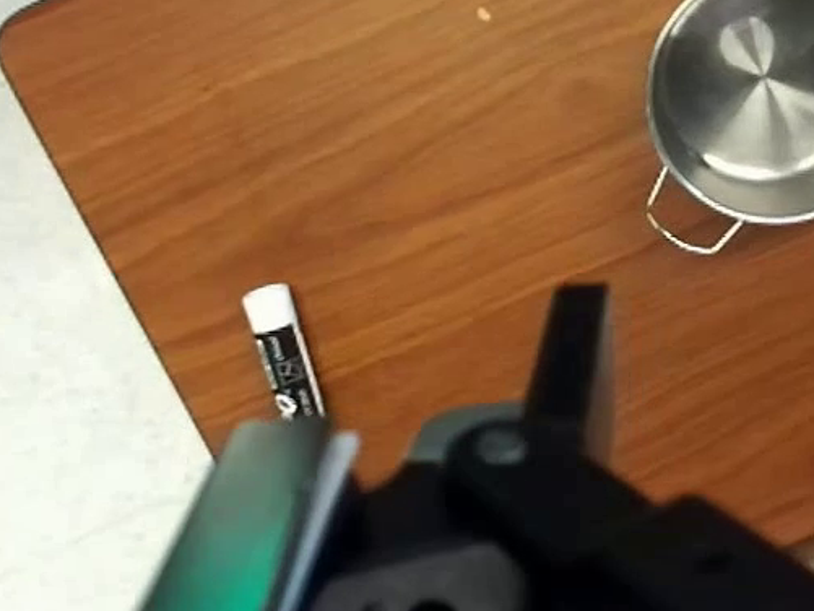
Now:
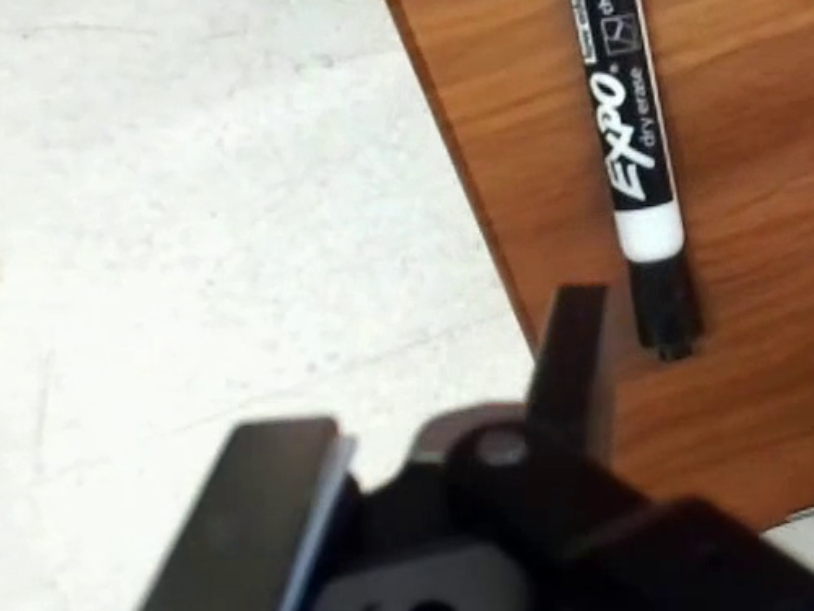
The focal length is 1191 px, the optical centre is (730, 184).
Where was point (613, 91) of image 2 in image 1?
[286, 404]
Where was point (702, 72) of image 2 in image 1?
[348, 379]
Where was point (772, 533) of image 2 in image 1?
out of view
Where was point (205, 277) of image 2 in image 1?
[87, 406]
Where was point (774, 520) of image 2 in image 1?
out of view
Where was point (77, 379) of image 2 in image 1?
out of view
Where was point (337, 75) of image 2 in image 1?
hidden
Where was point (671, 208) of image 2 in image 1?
hidden
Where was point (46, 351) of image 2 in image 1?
out of view
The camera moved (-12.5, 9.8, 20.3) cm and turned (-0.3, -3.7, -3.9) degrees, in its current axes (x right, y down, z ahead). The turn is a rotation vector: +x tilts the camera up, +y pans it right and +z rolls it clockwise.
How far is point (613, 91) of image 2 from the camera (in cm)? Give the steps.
Match in image 1: (286, 404)
Lens distortion: small
Corrected for the turn = (286, 404) rotated by (0.3, 3.7, 3.9) degrees = (359, 365)
Disparity in y = 365 - 91 = 274 px
Pixels from centre = 365 - 184 = 181 px
Depth = (focal length * move down - pixels from centre * move ahead) / disparity = (1191 * 9.8 - 181 * 20.3) / 274 = (11671.8 - 3674.3) / 274 = 7997.5 / 274 = 29.2 cm
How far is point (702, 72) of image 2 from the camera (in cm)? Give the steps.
Match in image 1: (348, 379)
Lens distortion: small
Corrected for the turn = (348, 379) rotated by (0.3, 3.7, 3.9) degrees = (420, 346)
Disparity in x = 420 - 702 = -282 px
Pixels from centre = 420 - 730 = -310 px
Depth = (focal length * move right - pixels from centre * move ahead) / disparity = (1191 * (-12.5) - (-310) * 20.3) / (-282) = (-14887.5 - (-6293)) / (-282) = -8594.5 / (-282) = 30.5 cm
